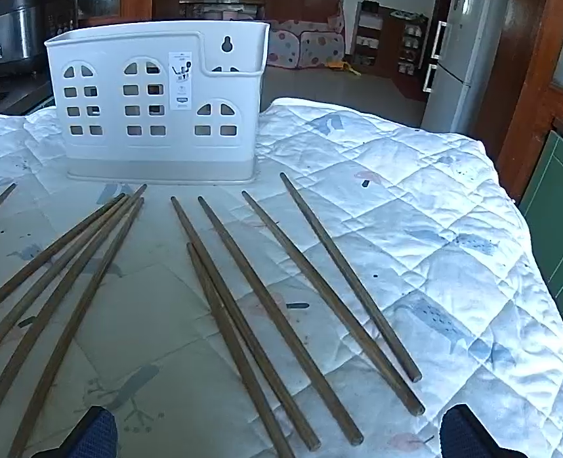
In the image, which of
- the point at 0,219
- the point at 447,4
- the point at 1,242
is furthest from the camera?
the point at 447,4

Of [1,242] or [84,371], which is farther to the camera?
[1,242]

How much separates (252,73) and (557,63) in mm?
1130

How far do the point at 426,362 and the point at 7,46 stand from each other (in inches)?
41.47

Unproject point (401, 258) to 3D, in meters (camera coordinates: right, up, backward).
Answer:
(0.094, -0.021, -0.306)

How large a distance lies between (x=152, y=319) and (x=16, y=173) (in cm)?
28.1

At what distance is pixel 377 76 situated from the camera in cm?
399.6

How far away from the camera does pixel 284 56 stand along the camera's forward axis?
3.70m

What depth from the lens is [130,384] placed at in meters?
0.20

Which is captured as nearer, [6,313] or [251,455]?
[251,455]

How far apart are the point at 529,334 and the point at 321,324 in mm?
158

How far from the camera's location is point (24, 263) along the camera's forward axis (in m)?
0.26

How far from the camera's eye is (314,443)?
17.8 cm

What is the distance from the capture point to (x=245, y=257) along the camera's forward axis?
0.28 m

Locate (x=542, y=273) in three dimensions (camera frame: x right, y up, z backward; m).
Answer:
(0.793, -0.103, -1.038)

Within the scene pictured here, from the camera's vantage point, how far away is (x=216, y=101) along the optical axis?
325mm

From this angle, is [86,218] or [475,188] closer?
[86,218]

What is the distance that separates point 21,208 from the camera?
0.32 m

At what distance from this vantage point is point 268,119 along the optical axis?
0.48m

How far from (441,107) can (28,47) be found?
190.3 centimetres

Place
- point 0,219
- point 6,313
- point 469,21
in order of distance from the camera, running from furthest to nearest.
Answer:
point 469,21, point 0,219, point 6,313

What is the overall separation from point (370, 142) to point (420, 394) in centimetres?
31.7

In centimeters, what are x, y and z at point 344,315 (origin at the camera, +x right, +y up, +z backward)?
(4.0, -5.4, -25.1)
